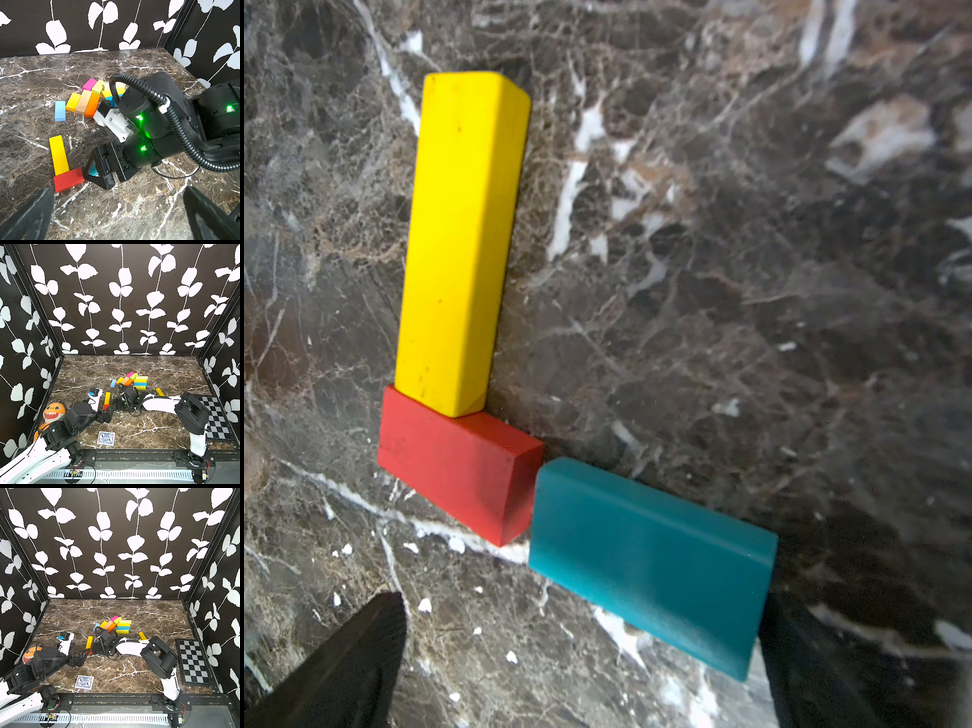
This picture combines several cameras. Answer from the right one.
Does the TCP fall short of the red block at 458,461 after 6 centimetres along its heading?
No.
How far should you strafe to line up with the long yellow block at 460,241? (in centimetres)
Just about 4 centimetres left.
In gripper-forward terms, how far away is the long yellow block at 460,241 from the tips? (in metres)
0.06 metres forward.
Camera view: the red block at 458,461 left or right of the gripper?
Left, that's it.
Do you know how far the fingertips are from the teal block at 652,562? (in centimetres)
About 2 centimetres straight-line.
